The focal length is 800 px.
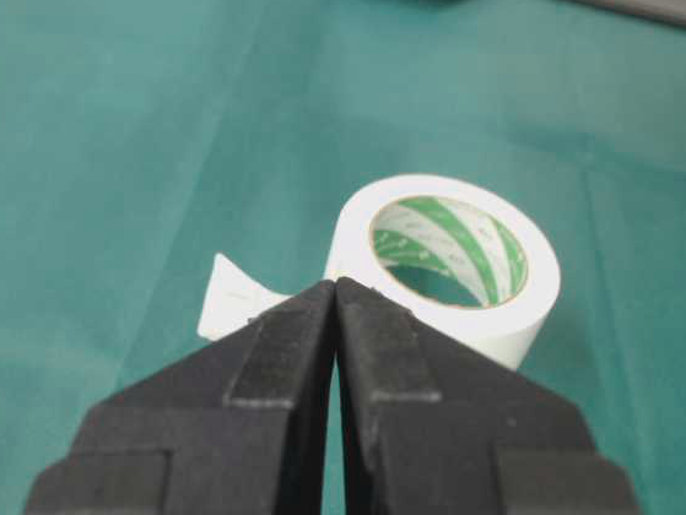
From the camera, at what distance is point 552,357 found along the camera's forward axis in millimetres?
411

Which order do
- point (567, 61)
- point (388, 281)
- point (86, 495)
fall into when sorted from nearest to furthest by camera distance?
point (86, 495), point (388, 281), point (567, 61)

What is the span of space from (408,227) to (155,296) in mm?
135

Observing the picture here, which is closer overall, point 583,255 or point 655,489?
point 655,489

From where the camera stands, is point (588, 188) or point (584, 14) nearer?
point (588, 188)

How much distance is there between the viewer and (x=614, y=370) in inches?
16.27

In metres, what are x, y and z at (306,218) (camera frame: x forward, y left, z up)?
(0.452, 0.021, 0.022)

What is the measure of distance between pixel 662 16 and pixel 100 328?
0.605m

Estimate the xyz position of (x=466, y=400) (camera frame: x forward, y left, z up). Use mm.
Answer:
(84, -13, -15)

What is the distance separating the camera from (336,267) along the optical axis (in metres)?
0.379

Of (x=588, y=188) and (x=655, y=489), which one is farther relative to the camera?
(x=588, y=188)

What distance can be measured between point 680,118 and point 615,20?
15.0 centimetres

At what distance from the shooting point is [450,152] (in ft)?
1.726

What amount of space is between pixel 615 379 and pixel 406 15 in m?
0.366

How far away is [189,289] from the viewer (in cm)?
39.7

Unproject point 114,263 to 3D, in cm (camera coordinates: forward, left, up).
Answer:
(40.1, 11.5, -0.3)

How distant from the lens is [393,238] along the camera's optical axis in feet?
1.390

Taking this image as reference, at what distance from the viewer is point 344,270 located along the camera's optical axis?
36.7 cm

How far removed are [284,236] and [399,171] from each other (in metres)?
0.102

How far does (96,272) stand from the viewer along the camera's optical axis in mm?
394

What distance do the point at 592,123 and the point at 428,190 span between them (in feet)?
0.757

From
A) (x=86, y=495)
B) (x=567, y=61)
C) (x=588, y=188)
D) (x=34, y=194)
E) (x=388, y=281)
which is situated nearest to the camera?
(x=86, y=495)

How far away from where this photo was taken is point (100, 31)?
21.67 inches
